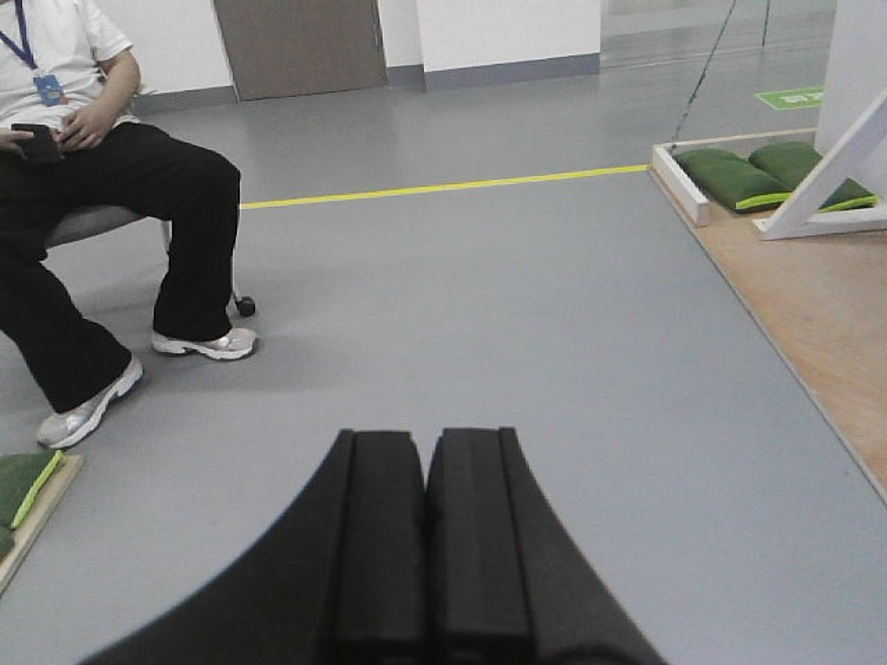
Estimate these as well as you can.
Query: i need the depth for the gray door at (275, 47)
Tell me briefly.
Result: Around 3.951 metres.
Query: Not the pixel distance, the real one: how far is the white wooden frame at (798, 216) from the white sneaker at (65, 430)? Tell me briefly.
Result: Around 1.905 metres.
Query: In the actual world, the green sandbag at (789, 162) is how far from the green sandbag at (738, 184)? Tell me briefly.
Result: Straight line: 0.235 metres.
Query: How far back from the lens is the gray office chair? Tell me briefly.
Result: I'd estimate 1.579 metres.
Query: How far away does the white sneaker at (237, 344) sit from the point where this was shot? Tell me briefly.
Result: Close to 1.735 metres.
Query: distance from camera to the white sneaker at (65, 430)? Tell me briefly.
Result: 1.508 metres from the camera.
